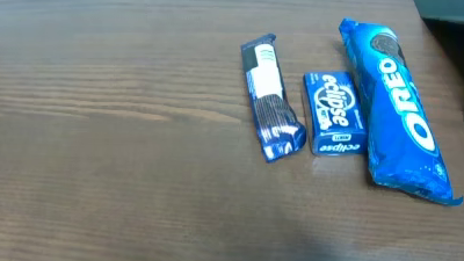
Any idea how wide the box @ (x=336, y=128) is?
4.0 centimetres
Estimate how far from the lens the glossy blue cookie packet @ (x=406, y=160) is.
23.3 centimetres
What's the distance to the box @ (x=336, y=128) from the camera position?
27.1 centimetres
Roughly how far is the glossy blue cookie packet @ (x=406, y=160) from the box @ (x=336, y=128) in the actual scene?
5.5 centimetres
